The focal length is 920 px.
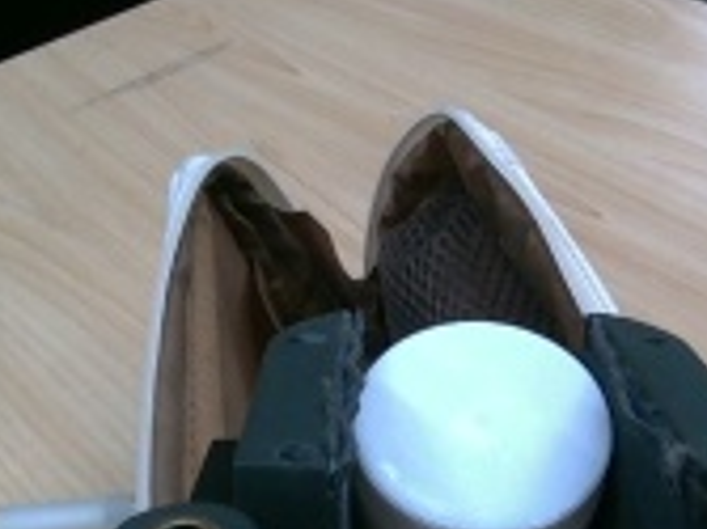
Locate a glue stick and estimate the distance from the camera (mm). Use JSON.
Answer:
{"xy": [476, 526], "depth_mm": 80}

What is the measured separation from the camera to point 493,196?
19.7 cm

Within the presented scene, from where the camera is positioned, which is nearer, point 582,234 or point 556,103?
point 582,234

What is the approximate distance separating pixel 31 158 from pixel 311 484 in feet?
1.242

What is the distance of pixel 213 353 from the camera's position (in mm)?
182

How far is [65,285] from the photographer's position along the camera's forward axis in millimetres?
350

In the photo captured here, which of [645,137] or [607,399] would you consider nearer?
[607,399]

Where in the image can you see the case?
[349, 281]

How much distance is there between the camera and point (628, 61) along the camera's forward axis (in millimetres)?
446

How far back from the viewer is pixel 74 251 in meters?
0.366

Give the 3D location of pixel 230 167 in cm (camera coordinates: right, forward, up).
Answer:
(-3.0, 23.2, 2.4)

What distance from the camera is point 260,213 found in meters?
0.254

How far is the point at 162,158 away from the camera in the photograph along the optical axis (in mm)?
412

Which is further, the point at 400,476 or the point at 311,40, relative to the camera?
the point at 311,40

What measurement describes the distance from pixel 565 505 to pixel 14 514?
22.0 centimetres

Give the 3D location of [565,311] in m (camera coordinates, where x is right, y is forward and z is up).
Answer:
(0.038, 0.165, -0.009)

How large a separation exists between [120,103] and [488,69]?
17.7cm

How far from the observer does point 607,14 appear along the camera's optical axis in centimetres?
48.6

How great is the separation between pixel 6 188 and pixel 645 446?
1.217 ft
